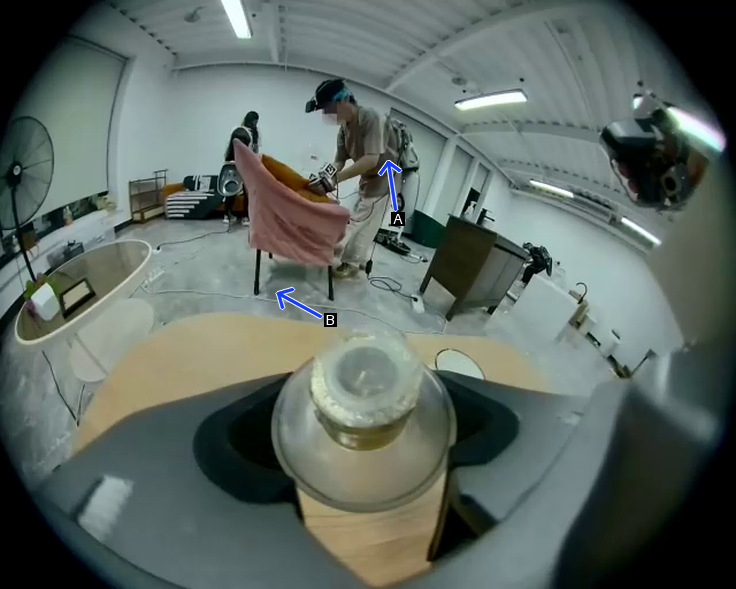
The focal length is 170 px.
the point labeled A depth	1.02 metres
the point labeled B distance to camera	1.10 metres
